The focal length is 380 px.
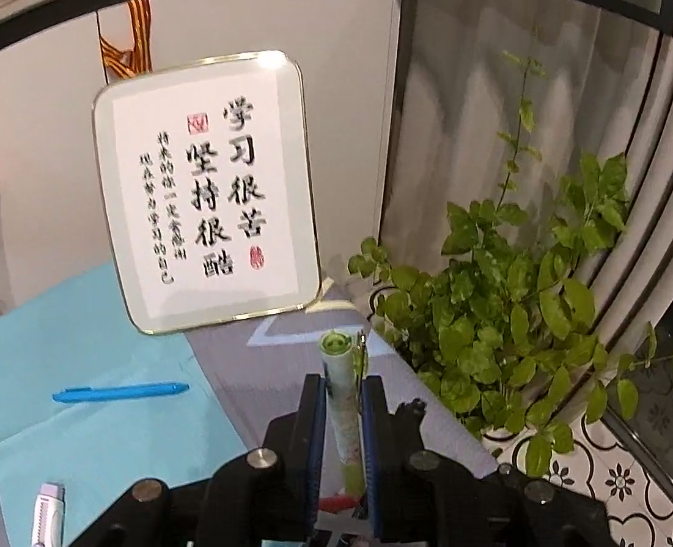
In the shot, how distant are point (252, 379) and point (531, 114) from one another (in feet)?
1.396

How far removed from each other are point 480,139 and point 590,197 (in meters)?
0.263

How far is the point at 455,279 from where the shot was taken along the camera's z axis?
485mm

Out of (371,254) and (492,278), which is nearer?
(492,278)

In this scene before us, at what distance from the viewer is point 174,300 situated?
33.0cm

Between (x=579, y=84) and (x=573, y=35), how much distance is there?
8.5cm

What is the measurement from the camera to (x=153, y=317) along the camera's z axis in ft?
1.077

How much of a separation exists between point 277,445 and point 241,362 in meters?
0.246

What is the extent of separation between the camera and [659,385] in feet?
2.731

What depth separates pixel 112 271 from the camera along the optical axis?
40.3cm

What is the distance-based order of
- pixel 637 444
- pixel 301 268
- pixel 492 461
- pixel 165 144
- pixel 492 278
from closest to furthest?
pixel 492 461 → pixel 165 144 → pixel 301 268 → pixel 492 278 → pixel 637 444

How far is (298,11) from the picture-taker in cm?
51.9

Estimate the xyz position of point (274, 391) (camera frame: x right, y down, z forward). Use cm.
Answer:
(-5.3, 9.8, 30.0)

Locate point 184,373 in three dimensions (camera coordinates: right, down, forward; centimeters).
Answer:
(-13.6, 8.7, 30.6)

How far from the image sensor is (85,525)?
192 millimetres

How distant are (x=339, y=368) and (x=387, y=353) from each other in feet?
0.711

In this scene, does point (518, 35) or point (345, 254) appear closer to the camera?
point (518, 35)

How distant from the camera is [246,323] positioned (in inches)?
13.86

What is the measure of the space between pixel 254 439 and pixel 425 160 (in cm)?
75.9

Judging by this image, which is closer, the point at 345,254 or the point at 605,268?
the point at 605,268

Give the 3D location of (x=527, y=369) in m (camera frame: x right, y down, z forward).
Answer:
(0.307, 0.153, 0.535)

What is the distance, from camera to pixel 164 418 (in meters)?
0.273

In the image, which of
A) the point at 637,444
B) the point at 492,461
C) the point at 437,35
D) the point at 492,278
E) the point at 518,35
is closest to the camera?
the point at 492,461
